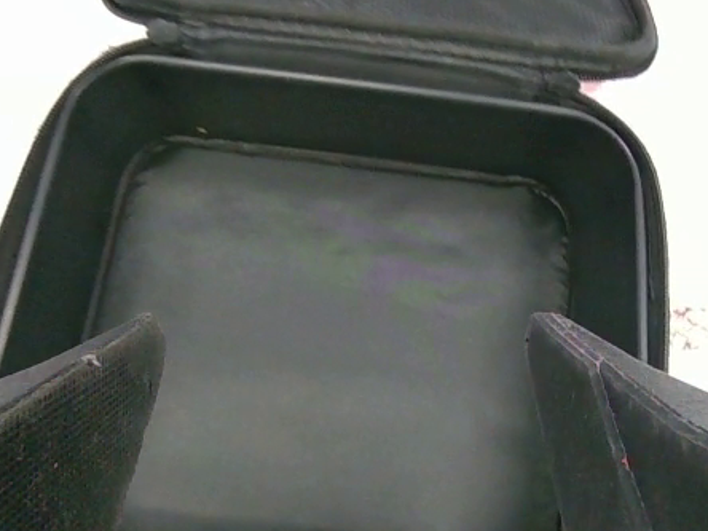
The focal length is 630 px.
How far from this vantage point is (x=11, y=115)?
343 millimetres

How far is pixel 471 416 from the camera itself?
303 millimetres

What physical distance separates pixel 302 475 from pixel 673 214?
0.24 meters

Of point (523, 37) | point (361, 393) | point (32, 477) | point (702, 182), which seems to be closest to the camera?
point (32, 477)

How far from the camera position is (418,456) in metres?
0.30

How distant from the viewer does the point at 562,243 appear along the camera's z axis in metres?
0.33

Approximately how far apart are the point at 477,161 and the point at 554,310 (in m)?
0.09

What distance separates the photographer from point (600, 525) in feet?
0.35

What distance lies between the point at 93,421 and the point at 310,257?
21.1 centimetres

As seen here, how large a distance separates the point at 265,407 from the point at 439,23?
190mm

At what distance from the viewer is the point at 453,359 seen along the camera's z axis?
1.017 feet

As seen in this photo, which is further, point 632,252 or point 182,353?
point 182,353

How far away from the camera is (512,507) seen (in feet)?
0.96

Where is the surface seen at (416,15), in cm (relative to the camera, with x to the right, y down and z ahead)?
(2.7, -10.5, 25.9)

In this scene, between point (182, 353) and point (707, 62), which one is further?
point (707, 62)

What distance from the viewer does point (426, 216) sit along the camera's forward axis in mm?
328

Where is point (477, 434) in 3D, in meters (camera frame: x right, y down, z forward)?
(0.060, 0.081, 0.301)

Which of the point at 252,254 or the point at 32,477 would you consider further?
the point at 252,254

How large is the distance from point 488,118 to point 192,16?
0.13 meters

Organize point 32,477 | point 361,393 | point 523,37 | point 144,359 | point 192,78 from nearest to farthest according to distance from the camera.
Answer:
1. point 32,477
2. point 144,359
3. point 523,37
4. point 192,78
5. point 361,393

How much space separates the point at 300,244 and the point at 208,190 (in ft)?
0.18

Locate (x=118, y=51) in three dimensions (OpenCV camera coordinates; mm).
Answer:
(-97, -89, 259)

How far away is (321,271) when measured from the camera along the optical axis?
1.045ft
